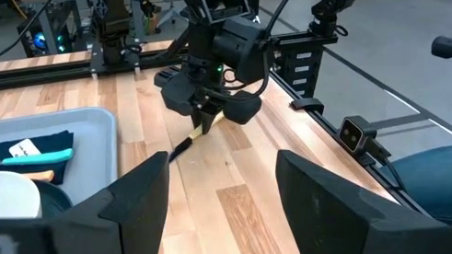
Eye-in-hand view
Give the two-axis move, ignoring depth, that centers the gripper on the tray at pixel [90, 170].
Left 18.2 centimetres, down 19.3 centimetres

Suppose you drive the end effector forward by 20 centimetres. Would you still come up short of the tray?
Yes

